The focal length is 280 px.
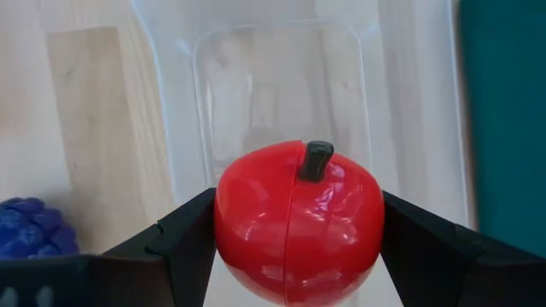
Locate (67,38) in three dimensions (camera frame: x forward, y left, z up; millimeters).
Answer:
(188, 143, 81)

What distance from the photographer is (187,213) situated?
0.269ft

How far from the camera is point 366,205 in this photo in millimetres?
84

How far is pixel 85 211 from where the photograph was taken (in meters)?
0.192

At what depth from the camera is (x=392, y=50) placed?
19.8 cm

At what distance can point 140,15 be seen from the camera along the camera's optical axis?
0.622 ft

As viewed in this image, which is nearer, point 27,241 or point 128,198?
point 27,241

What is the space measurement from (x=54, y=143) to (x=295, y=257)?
19.8 cm

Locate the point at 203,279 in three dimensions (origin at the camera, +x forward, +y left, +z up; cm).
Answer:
(8.2, 2.1, -3.7)

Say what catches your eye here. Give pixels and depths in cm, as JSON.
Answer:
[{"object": "round red fruit", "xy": [293, 223], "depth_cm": 7.8}]

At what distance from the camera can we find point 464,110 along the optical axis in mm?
201

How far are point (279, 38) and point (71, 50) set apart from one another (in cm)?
14.4

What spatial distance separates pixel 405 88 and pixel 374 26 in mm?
50

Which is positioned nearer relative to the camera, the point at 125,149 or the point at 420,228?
the point at 420,228

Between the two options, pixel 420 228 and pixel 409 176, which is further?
pixel 409 176

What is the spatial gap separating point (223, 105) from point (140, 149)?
0.066 meters

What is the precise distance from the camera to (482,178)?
0.198m

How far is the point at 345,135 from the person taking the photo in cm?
19.9
